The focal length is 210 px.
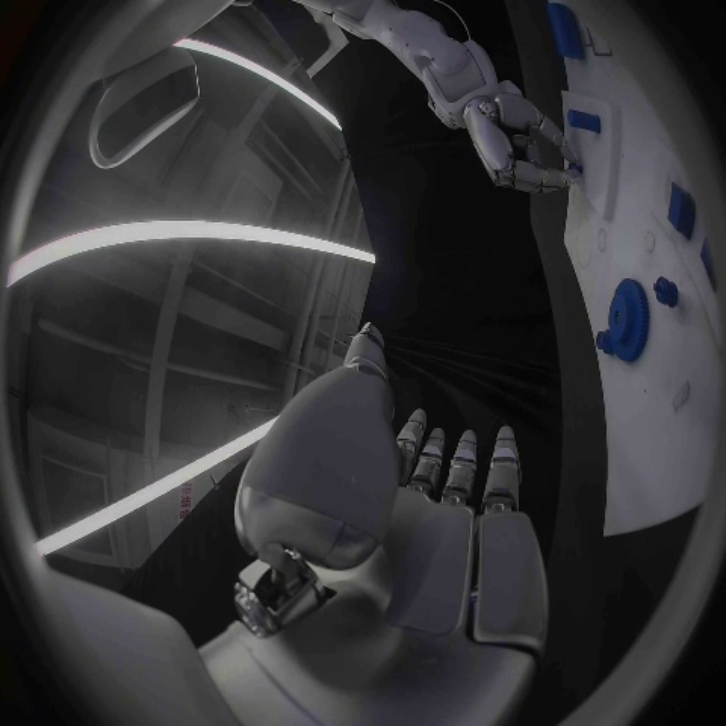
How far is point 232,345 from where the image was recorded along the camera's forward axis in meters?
1.994

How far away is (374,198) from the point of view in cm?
127.9

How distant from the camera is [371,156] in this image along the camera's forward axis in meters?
1.073

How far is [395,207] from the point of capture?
1.226 metres

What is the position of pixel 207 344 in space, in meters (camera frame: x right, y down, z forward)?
(-1.629, -0.160, 1.728)

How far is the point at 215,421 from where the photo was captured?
1.855 meters

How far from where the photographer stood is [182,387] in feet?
5.134

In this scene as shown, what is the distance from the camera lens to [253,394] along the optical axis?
7.584 ft

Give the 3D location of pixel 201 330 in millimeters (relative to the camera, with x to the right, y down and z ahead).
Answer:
(-1644, -265, 1644)

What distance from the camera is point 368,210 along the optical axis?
1.346 m

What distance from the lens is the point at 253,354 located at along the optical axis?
2.266 metres
